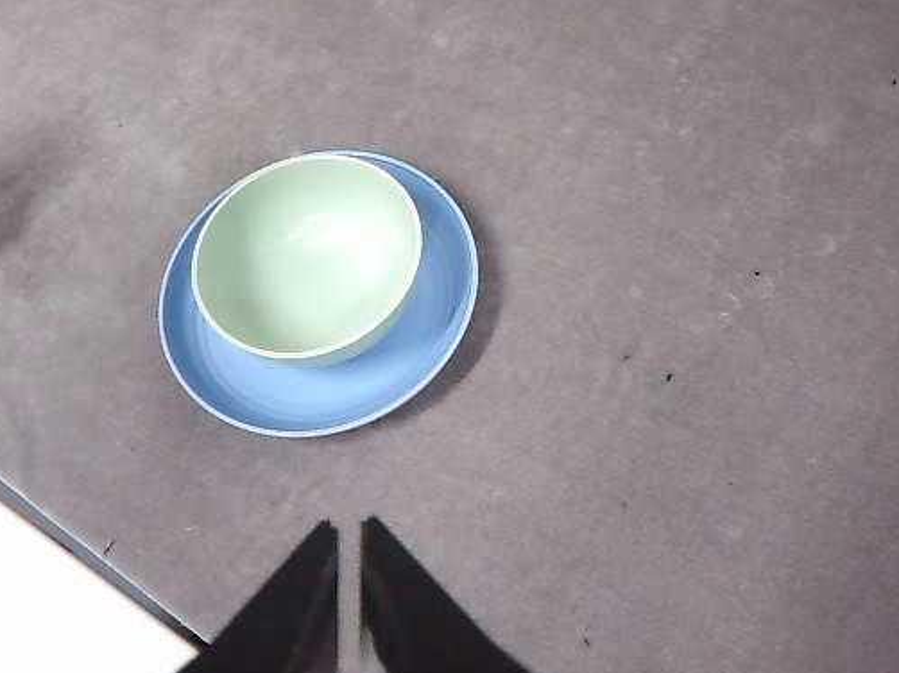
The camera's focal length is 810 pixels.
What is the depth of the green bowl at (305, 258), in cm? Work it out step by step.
True size ~ 12.8 cm
Edges: (260, 352), (356, 160)
Apparent size = sqrt((356 - 260)**2 + (352 - 160)**2) = 215 px
Distance from the camera = focal length * true size / apparent size = 810 * 12.8 / 215 = 48.2 cm
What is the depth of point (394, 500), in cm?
44.5
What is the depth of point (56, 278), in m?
0.566
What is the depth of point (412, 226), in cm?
45.9
